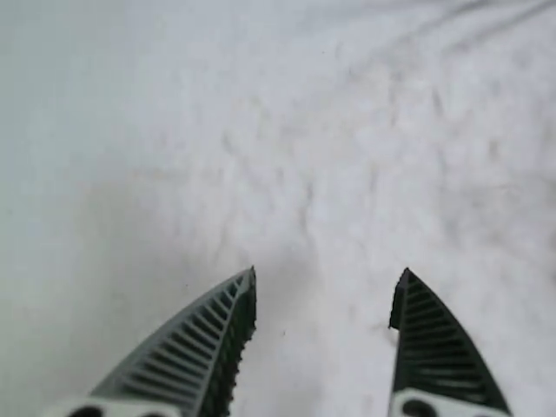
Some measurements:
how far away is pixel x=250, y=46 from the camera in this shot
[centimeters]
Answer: 22.9 centimeters.
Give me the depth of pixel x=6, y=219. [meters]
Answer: 0.229 meters.
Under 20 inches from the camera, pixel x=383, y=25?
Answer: Yes.
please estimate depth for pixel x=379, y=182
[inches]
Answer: 7.4 inches.
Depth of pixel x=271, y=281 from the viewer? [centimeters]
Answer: 18.6 centimeters.
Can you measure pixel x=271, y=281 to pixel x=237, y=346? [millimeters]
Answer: 81 millimeters.
